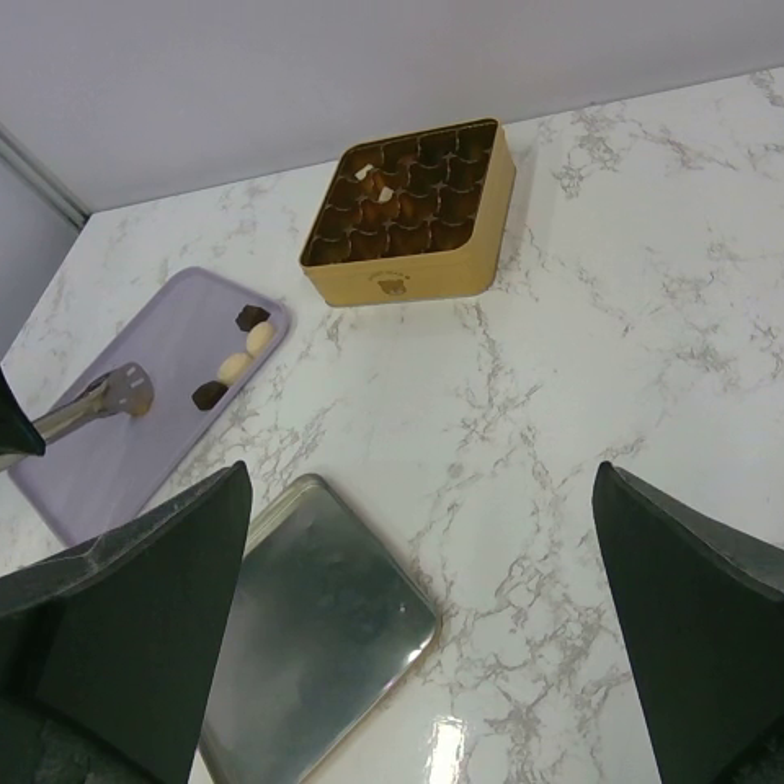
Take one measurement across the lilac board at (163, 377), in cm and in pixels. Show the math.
Physical size: about 31.2 cm
Endpoints: (45, 520), (241, 286)
Apparent size = sqrt((241 - 45)^2 + (520 - 286)^2) = 305 px
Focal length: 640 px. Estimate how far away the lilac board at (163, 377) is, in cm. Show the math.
Depth = focal length * physical size / apparent size = 640 * 31.2 / 305 = 65.5 cm
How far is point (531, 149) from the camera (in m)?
0.67
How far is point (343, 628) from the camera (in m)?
0.45
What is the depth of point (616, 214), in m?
0.57
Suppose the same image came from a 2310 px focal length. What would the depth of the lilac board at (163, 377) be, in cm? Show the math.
Depth = focal length * physical size / apparent size = 2310 * 31.2 / 305 = 236.3 cm
